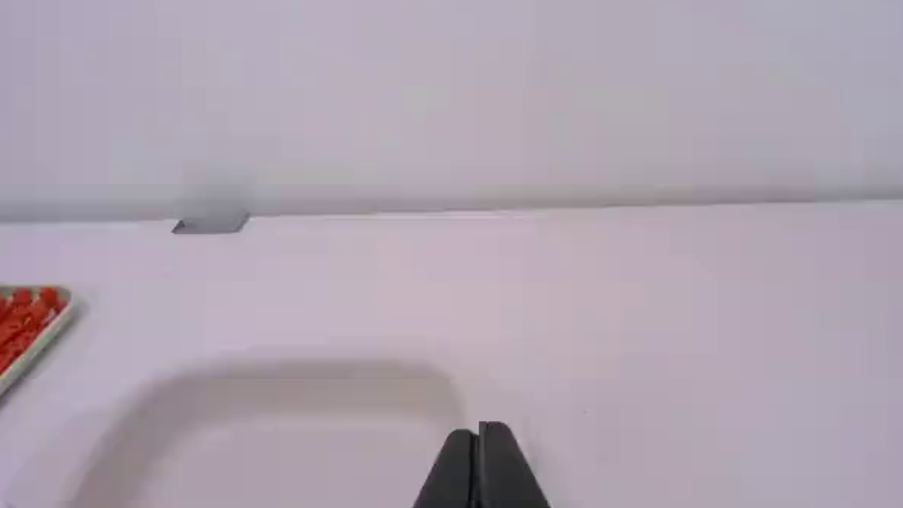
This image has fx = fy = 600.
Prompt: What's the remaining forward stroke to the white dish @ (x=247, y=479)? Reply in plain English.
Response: Moving straight along its axis, the tool tip reaches the level of the white dish @ (x=247, y=479) after 15.7 cm.

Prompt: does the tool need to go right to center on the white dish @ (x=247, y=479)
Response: No.

